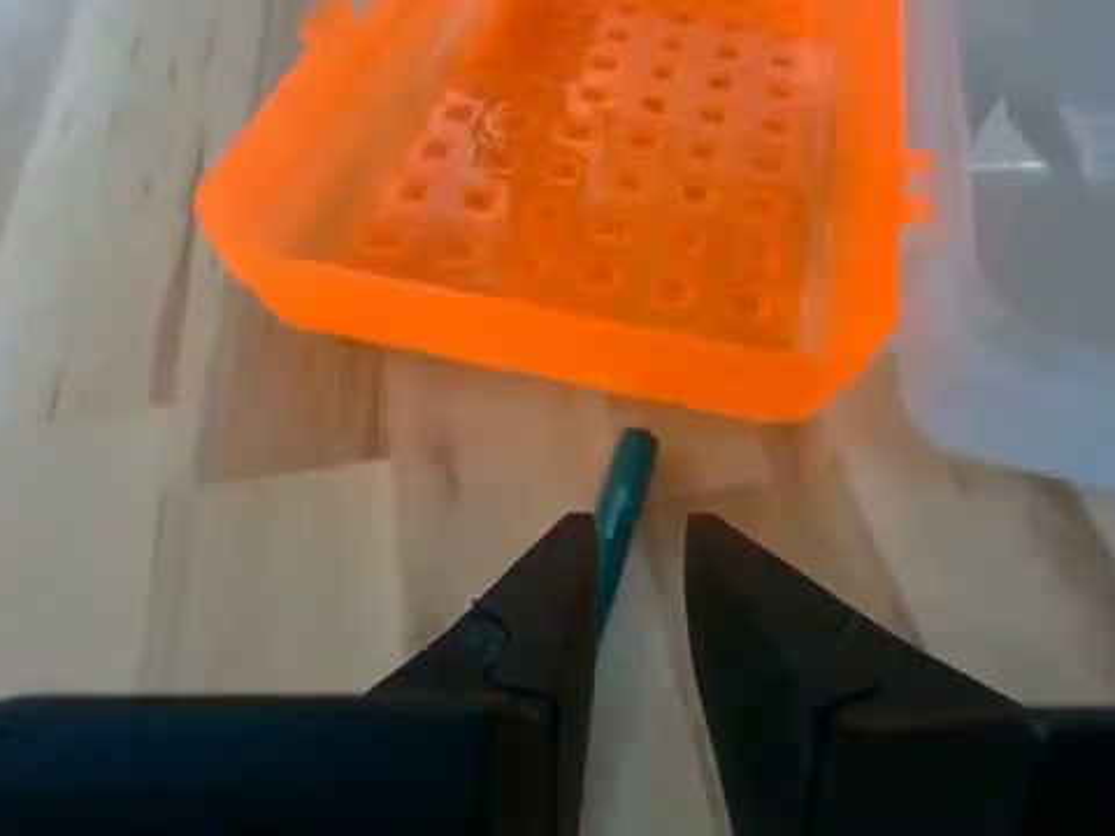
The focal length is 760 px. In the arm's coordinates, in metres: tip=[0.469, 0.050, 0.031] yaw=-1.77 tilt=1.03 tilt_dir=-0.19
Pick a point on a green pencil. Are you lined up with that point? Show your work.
Green pencil: pixel (621, 498)
Going straight down, the gripper lands at: (644, 618)
Gap right in the picture: about -0.003 m
Gap up in the picture: about 0.020 m
Picture right, in the arm's axes = (cos(yaw), sin(yaw)) = (cos(-1.77), sin(-1.77)) = (-0.198, -0.980)
Picture up, in the arm's axes = (-sin(yaw), cos(yaw)) = (0.980, -0.198)
Move = gap right * picture right + gap up * picture up = -0.003 * (-0.198, -0.980) + 0.020 * (0.980, -0.198) = (0.020, -0.001) m
Goal = tip + move = (0.469, 0.050) + (0.020, -0.001) = (0.489, 0.049) m
Distance to move = sqrt(0.020^2 + (-0.001)^2) = 0.02002 m
Lined up (within 0.02 m)? 0.02002 >= 0.02, so no
